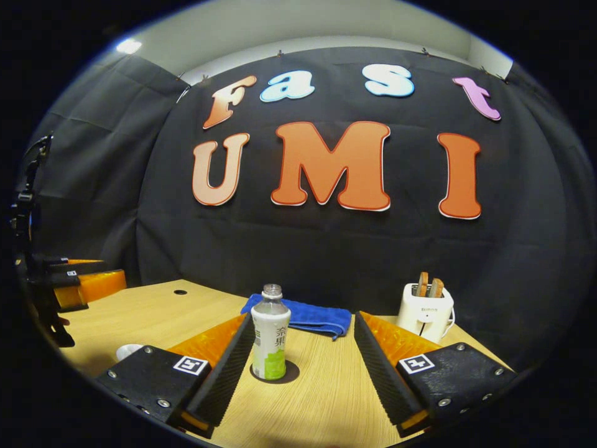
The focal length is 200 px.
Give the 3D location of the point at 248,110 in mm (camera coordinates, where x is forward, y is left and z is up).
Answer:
(673, 203, 519)

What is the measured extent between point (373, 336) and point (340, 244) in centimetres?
45.8

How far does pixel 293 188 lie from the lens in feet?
1.928

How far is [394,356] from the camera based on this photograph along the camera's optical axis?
0.073 metres

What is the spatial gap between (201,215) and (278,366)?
0.636 meters

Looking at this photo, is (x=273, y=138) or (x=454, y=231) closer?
(x=454, y=231)

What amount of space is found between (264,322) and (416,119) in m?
0.714

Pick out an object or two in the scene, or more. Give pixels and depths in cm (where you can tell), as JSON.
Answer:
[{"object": "blue cloth", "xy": [310, 316], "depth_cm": 48.8}, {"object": "water bottle", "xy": [270, 341]}, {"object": "dark coaster", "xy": [292, 372], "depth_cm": 27.7}, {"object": "toaster", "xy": [426, 312], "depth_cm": 30.8}]

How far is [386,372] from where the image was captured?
0.201 feet

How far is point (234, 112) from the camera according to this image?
0.699 meters

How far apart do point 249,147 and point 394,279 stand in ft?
2.214

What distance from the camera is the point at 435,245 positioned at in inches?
18.26

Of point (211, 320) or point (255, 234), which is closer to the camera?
point (211, 320)

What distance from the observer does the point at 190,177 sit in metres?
0.733

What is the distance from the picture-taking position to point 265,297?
0.829 ft

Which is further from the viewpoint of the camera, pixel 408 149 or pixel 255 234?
pixel 255 234

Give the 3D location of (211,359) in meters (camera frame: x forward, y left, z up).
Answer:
(0.073, 0.045, -0.079)

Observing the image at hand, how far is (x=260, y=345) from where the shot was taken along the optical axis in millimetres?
241
